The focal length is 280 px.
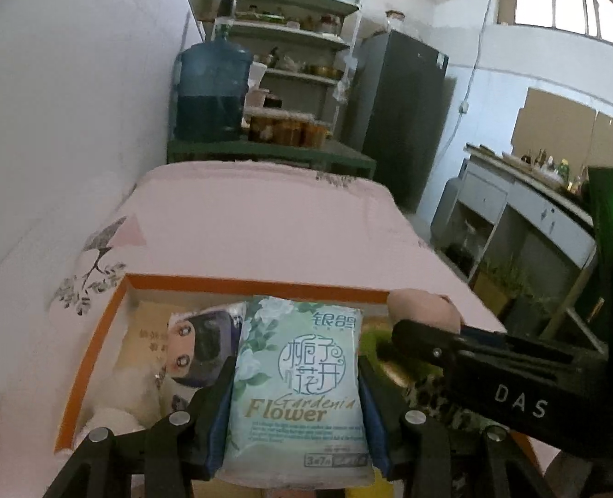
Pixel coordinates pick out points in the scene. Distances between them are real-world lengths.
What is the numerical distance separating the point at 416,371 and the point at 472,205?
1430mm

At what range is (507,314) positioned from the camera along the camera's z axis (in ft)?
3.548

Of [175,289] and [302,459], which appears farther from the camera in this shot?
[175,289]

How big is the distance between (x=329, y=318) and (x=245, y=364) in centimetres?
3.7

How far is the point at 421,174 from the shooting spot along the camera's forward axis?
231.4 cm

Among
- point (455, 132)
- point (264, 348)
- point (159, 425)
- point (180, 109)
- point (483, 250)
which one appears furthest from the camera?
point (455, 132)

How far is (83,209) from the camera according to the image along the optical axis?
0.292 metres

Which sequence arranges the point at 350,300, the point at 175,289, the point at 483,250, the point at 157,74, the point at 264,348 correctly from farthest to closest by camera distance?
the point at 483,250 > the point at 157,74 > the point at 350,300 > the point at 175,289 > the point at 264,348

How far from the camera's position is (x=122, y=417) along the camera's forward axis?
0.093 meters

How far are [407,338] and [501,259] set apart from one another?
57.04 inches

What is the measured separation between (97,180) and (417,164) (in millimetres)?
2373

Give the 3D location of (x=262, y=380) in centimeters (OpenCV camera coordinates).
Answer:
(-1.5, 4.6, 9.0)

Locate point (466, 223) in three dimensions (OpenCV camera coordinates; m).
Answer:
(0.912, -0.171, 1.440)

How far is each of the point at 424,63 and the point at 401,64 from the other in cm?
21.1

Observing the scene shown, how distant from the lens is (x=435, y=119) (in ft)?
6.703

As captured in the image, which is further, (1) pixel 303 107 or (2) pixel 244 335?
(1) pixel 303 107

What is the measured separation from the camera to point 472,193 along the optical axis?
1311 mm

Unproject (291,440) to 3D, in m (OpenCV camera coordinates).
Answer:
(-0.005, 0.060, 0.075)

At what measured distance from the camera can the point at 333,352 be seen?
0.099 metres

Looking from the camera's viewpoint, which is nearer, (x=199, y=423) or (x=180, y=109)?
(x=199, y=423)

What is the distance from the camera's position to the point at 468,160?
1322 mm

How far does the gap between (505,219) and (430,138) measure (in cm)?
129.7

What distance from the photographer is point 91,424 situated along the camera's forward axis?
0.271 ft
